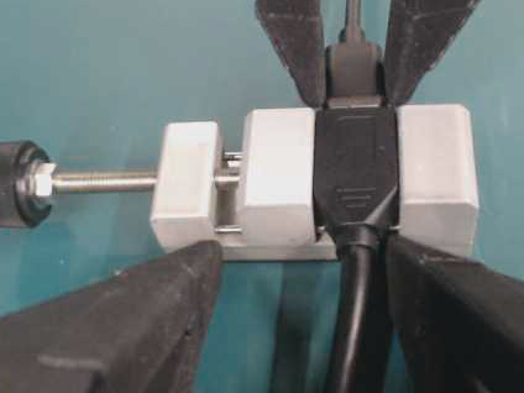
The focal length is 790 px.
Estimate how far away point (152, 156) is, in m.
0.187
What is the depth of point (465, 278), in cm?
11.8
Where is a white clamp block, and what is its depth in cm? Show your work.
Location: (439, 195)
Edge pixels: (401, 180), (477, 179)
Size in pixels = sqrt((477 - 401)**2 + (180 - 179)**2) = 76 px
True size ~ 1.5 cm
Distance = focal length * true size / size in pixels = 790 * 1.5 / 76 = 15.6 cm
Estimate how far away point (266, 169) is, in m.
0.161
